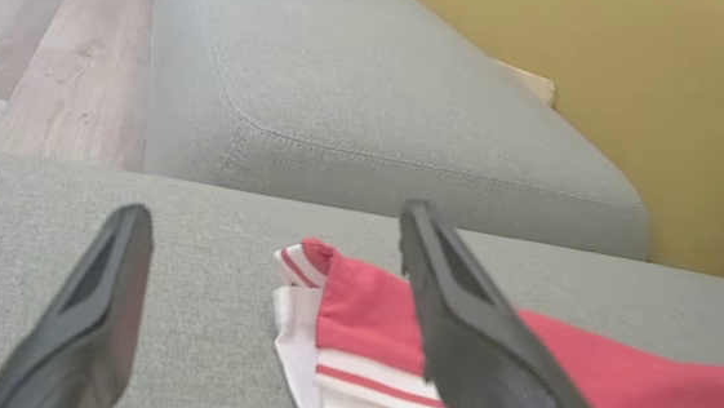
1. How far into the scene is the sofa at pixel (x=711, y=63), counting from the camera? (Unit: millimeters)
Around 826 mm.
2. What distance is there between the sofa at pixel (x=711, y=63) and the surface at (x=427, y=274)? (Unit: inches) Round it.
Around 34 in.
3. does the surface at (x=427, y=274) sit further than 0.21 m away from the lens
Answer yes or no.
No.
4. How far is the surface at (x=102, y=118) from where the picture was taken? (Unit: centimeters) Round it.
Around 116 cm.
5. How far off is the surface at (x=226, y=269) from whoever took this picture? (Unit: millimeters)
Around 319 mm.
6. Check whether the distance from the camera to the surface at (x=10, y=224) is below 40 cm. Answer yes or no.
Yes.
